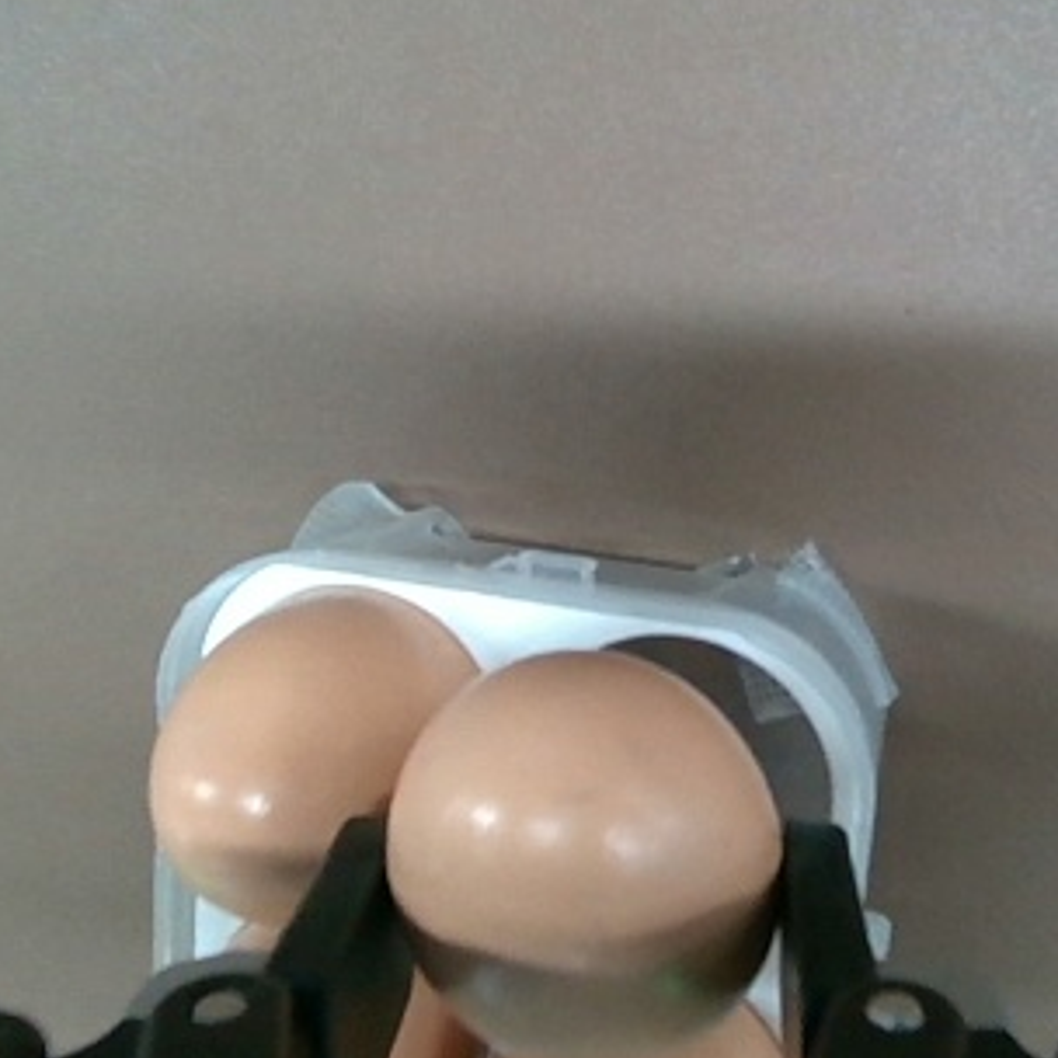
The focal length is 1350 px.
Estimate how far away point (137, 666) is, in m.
0.234
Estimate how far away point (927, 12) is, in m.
0.191
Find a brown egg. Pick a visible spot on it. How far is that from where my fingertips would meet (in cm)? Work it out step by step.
Where the fingertips would meet: at (602, 899), depth ≈ 16.4 cm
Brown egg: at (283, 743), depth ≈ 15.5 cm
Ahead = object depth - fingertip depth = 15.5 - 16.4 = -0.9 cm
Right of the fingertips ≈ -3.6 cm
Down from the fingertips ≈ -2.1 cm
Total distance = √(ahead² + right² + down²) = √((-0.9)² + (-3.6)² + (-2.1)²) = 4.3 cm
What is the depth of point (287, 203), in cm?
21.7
